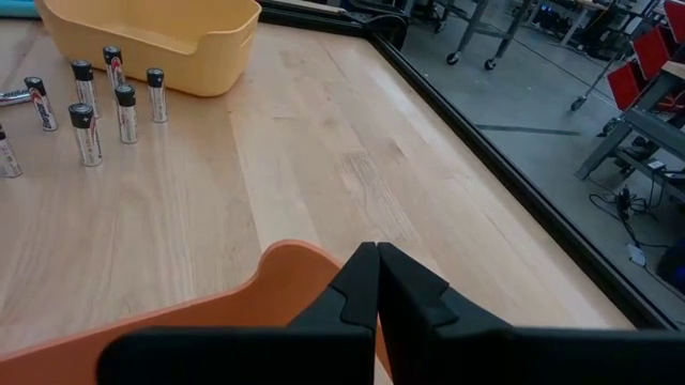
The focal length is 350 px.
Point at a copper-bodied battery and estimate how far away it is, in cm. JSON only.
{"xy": [79, 110], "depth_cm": 23.6}
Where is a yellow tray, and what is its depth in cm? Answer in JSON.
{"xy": [186, 36], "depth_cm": 46.1}
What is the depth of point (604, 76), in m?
3.46
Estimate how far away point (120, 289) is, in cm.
20.3
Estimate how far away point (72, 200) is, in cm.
23.8
